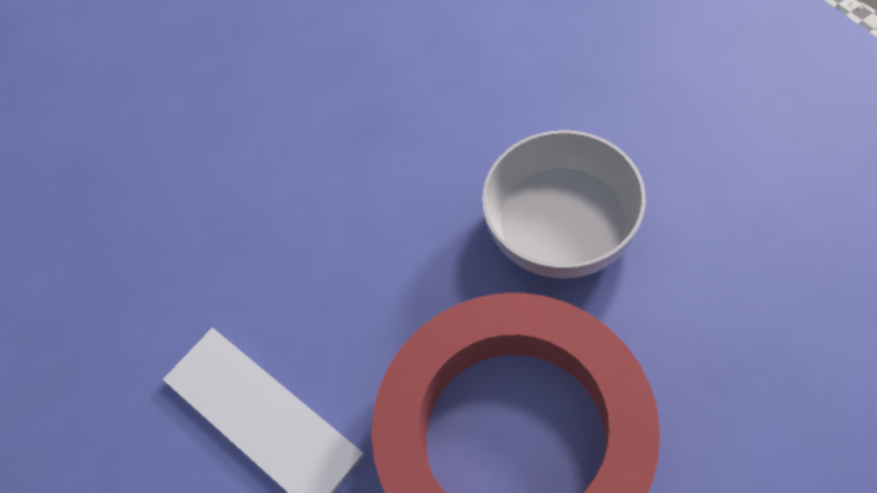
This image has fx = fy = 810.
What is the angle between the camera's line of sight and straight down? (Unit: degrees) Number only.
29

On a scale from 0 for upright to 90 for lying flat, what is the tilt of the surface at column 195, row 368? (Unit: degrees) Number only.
90

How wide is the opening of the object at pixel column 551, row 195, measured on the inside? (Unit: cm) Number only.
7

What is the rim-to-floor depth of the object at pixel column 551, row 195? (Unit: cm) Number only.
2

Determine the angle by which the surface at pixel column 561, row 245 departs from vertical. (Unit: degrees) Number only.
90

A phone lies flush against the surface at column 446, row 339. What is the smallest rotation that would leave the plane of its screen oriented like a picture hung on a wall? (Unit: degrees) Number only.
90

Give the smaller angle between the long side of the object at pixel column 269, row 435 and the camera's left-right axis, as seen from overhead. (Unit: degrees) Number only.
39

